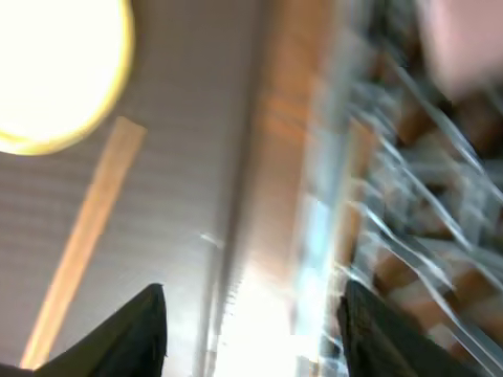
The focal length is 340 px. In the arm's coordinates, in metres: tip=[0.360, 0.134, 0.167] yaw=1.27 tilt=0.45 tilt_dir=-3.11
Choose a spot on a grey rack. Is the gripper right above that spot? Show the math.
Grey rack: pixel (418, 179)
Spot straight below the gripper: (282, 230)
Offset right in the picture ~ 0.097 m
Offset up in the picture ~ 0.039 m
Picture right, in the arm's axes = (cos(yaw), sin(yaw)) = (cos(1.27), sin(1.27)) = (0.296, 0.955)
Picture up, in the arm's axes = (-sin(yaw), cos(yaw)) = (-0.955, 0.296)
Move = offset right * picture right + offset up * picture up = 0.097 * (0.296, 0.955) + 0.039 * (-0.955, 0.296) = (-0.009, 0.104) m
Target = tip + move = (0.360, 0.134) + (-0.009, 0.104) = (0.351, 0.238) m
Distance to move = sqrt((-0.009)**2 + 0.104**2) = 0.104 m
Lined up (within 0.02 m)? 0.104 >= 0.02, so no
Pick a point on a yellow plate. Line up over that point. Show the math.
Yellow plate: pixel (20, 63)
Spot straight below the gripper: (282, 230)
Offset right in the picture ~ -0.224 m
Offset up in the picture ~ 0.138 m
Picture right, in the arm's axes = (cos(yaw), sin(yaw)) = (cos(1.27), sin(1.27)) = (0.296, 0.955)
Picture up, in the arm's axes = (-sin(yaw), cos(yaw)) = (-0.955, 0.296)
Move = offset right * picture right + offset up * picture up = -0.224 * (0.296, 0.955) + 0.138 * (-0.955, 0.296) = (-0.198, -0.173) m
Target = tip + move = (0.360, 0.134) + (-0.198, -0.173) = (0.162, -0.039) m
Distance to move = sqrt((-0.198)**2 + (-0.173)**2) = 0.263 m
Lined up to begin with (within 0.02 m)? 0.263 >= 0.02, so no
